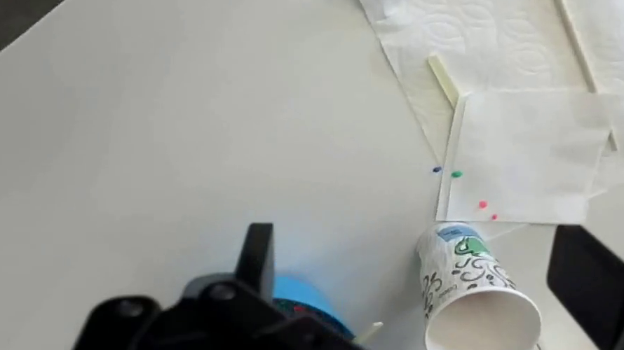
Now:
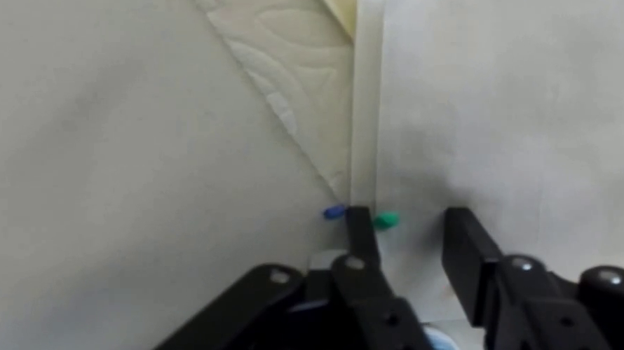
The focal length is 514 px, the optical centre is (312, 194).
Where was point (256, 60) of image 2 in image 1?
[420, 113]
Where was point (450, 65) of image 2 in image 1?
[485, 118]
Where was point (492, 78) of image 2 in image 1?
[500, 124]
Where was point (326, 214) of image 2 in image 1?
[434, 170]
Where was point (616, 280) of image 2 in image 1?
on the gripper
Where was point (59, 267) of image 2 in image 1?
[329, 183]
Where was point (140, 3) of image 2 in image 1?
[387, 93]
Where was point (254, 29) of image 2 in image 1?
[421, 103]
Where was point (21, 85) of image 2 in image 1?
[341, 116]
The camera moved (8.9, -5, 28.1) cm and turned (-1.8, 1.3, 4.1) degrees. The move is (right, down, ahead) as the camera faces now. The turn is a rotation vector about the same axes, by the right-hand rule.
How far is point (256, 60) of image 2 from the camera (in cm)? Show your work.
Same point in image 1: (420, 113)
Lens distortion: small
Without the rotation = (420, 113) rotated by (1.8, -1.3, -4.1) degrees = (402, 90)
Parallax in x = 402 - 256 = 146 px
Pixels from centre = 402 - 312 = 90 px
Depth = (focal length * move right - pixels from centre * move ahead) / parallax = (514 * 8.9 - 90 * 28.1) / 146 = (4574.6 - 2529) / 146 = 2045.6 / 146 = 14.0 cm
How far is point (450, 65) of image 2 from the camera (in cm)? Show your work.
Same point in image 1: (485, 118)
Lens distortion: small
Without the rotation = (485, 118) rotated by (1.8, -1.3, -4.1) degrees = (467, 90)
Parallax in y = 90 - 65 = 25 px
Pixels from centre = 90 - 194 = -104 px
Depth = (focal length * move down - pixels from centre * move ahead) / parallax = (514 * (-5) - (-104) * 28.1) / 25 = (-2570 - (-2922.4)) / 25 = 352.4 / 25 = 14.1 cm
